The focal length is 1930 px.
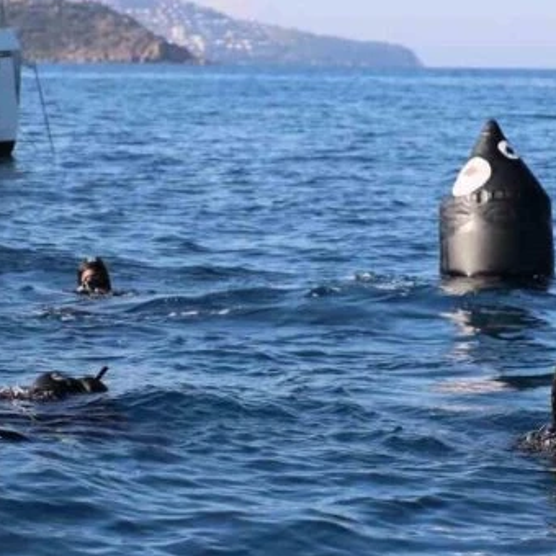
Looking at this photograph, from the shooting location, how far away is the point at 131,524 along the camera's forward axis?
30.8 ft

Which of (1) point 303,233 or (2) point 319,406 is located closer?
(2) point 319,406

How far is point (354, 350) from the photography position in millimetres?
14843

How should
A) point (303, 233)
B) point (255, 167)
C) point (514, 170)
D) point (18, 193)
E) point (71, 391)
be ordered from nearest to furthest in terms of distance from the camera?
1. point (71, 391)
2. point (514, 170)
3. point (303, 233)
4. point (18, 193)
5. point (255, 167)

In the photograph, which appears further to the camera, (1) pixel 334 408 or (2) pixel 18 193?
(2) pixel 18 193

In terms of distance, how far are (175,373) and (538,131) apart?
154 feet

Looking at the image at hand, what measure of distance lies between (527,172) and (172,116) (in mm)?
49269

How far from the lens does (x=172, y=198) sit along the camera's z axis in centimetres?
2965

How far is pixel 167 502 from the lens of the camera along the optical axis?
32.3ft

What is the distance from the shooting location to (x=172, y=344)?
14.9 m

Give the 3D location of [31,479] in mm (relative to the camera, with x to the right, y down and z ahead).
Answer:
(-1291, 1059, 10122)

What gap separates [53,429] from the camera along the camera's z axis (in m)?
11.3

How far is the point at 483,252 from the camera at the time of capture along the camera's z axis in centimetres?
1803

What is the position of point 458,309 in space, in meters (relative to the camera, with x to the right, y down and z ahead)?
(1.57, 0.28, 16.75)

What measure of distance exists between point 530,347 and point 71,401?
14.3 feet

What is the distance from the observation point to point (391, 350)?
1480cm

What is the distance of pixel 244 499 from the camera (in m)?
9.98

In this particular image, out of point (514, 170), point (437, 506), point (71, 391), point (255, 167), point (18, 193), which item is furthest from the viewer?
point (255, 167)

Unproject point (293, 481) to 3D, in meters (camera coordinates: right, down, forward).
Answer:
(0.08, 1.10, 10.42)

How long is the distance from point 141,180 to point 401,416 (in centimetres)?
2202

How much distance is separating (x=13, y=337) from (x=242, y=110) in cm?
6205

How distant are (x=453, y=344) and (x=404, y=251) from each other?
729 cm

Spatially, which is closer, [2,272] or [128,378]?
[128,378]
